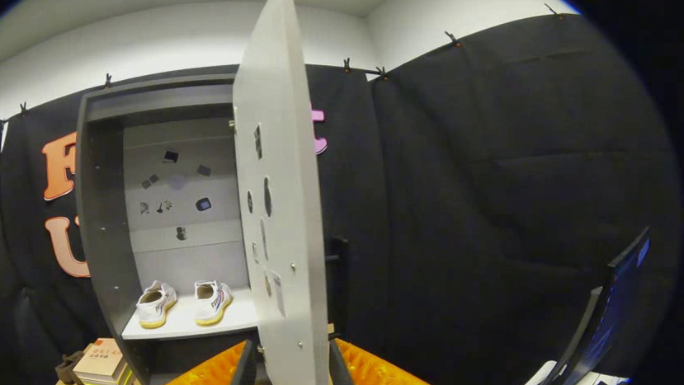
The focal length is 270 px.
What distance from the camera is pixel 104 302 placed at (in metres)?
0.337

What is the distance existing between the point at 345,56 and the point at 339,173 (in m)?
0.944

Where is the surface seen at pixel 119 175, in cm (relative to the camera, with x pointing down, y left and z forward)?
(-8.5, 61.0, 57.0)

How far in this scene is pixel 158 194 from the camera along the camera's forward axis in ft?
2.185

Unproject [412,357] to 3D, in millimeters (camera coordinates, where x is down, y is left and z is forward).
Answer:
(883, -395, 1052)

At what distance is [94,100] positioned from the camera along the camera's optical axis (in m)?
0.364

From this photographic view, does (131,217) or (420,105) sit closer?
(131,217)

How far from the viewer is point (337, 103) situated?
122.4 cm

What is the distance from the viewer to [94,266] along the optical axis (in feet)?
1.119

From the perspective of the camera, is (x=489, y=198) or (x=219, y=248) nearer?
(x=219, y=248)

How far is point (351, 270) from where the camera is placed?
3.794 feet

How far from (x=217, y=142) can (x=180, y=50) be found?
32.90 inches

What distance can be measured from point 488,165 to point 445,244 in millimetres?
393

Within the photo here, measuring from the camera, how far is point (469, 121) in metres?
0.908

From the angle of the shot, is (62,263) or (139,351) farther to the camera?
(62,263)

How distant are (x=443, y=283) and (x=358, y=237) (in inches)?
17.31

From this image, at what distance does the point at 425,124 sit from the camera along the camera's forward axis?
108.9cm
